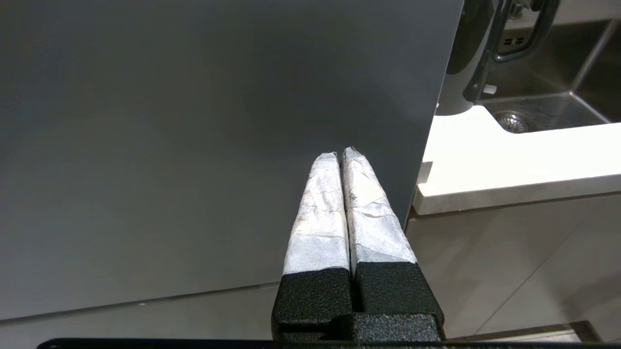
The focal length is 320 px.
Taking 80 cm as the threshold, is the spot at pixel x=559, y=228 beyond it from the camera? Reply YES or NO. NO.
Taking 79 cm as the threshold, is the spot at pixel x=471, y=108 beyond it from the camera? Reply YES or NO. NO.
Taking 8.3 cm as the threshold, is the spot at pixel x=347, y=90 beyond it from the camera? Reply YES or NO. YES.
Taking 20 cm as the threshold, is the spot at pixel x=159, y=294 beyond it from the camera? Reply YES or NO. YES.
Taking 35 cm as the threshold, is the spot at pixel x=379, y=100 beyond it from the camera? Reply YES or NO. NO.
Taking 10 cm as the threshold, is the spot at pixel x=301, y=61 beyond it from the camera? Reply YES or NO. YES.
